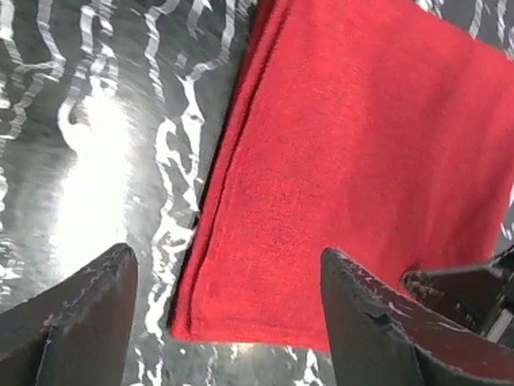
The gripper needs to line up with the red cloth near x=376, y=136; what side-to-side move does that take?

Right 9.4 centimeters

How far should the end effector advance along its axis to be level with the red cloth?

~17.8 centimeters

